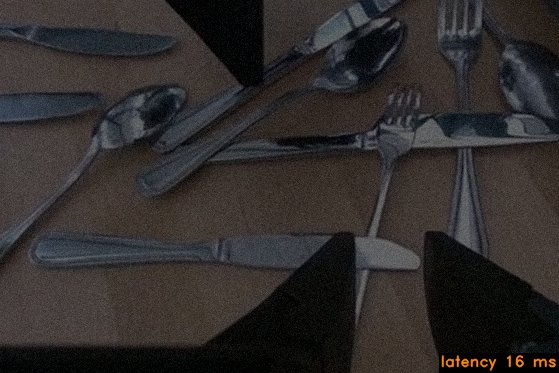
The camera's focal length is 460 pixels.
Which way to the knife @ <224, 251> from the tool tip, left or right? left
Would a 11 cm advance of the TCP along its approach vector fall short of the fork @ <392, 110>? yes
